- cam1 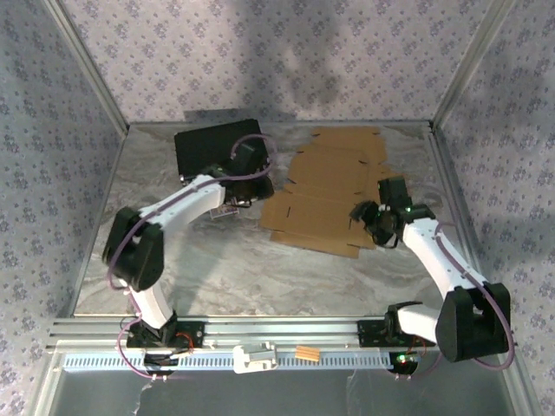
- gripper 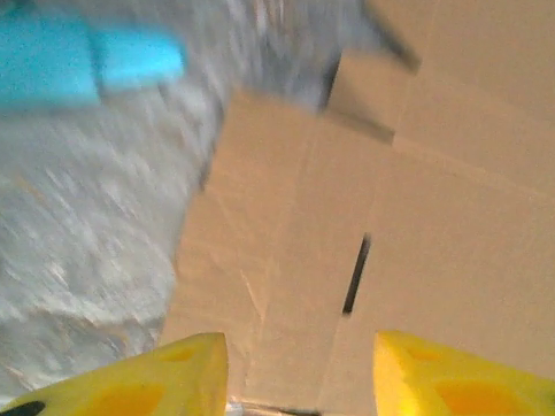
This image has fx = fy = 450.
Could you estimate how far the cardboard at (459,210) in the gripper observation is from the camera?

approximately 10.1 inches

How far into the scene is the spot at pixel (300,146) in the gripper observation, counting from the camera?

approximately 8.7 inches

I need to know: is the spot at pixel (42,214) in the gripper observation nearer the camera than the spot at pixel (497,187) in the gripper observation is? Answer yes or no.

yes

